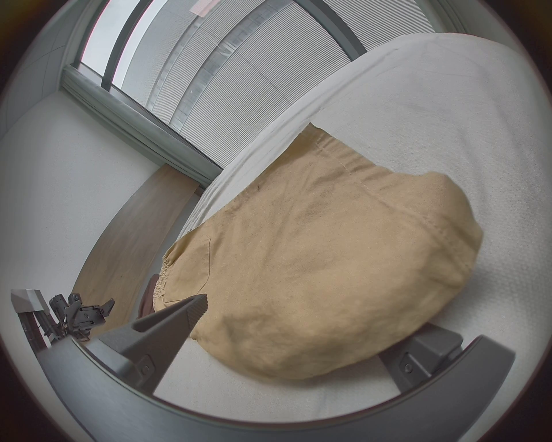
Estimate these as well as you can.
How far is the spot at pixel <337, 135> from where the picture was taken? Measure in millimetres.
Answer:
About 175 mm from the camera.
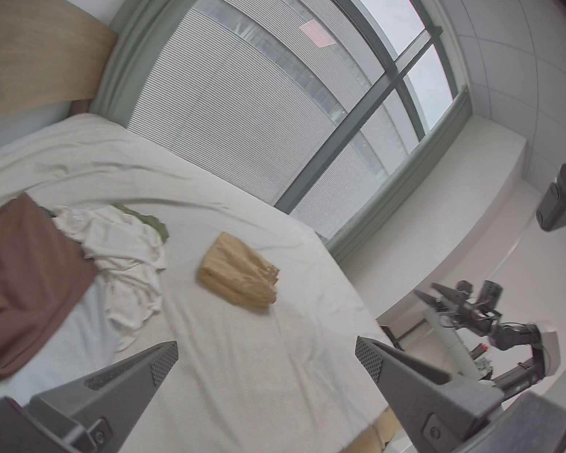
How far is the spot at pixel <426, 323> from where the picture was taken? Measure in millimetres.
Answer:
About 1790 mm from the camera.
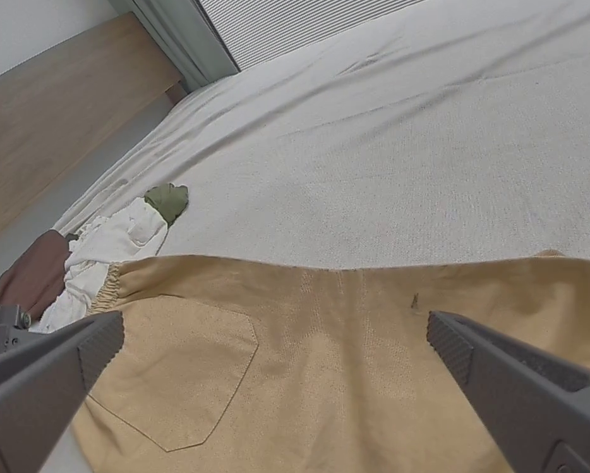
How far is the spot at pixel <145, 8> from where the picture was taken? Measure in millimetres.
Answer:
About 1043 mm from the camera.
